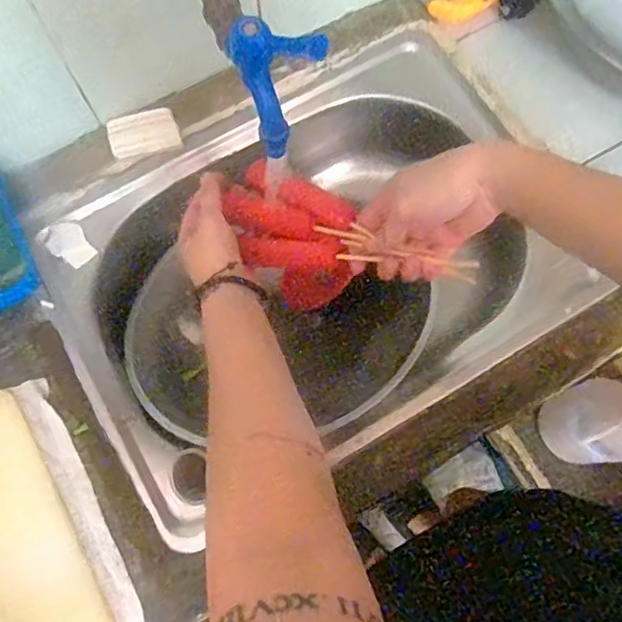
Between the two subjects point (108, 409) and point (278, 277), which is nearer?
point (108, 409)

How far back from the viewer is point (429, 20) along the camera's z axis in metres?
0.72

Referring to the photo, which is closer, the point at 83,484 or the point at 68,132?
the point at 83,484

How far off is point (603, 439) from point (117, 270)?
0.94m

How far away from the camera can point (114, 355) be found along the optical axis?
633 millimetres

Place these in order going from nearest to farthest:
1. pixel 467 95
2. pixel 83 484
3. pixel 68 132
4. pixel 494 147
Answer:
pixel 494 147 < pixel 83 484 < pixel 68 132 < pixel 467 95

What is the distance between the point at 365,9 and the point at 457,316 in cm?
39.3

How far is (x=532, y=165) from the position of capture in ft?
1.33

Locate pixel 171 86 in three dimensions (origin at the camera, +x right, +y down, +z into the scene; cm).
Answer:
(-15.3, -24.6, 65.6)

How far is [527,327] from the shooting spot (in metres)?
0.65

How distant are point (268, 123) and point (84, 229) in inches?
11.66

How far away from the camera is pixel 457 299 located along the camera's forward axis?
67.9 cm

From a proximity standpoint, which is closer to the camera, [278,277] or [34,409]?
[34,409]

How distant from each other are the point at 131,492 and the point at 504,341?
40.3cm

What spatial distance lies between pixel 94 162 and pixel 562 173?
0.47 metres

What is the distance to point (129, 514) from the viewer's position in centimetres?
55.8

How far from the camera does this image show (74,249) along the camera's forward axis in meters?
0.64

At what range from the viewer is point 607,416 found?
1.14 meters

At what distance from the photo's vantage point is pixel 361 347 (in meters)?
0.66

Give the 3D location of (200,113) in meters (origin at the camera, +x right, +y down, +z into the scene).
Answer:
(-0.126, -0.226, 0.686)

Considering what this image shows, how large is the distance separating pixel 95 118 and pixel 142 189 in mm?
87

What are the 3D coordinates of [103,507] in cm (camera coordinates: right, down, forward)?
(-18.7, 17.6, 55.5)

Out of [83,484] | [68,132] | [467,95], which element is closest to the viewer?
[83,484]
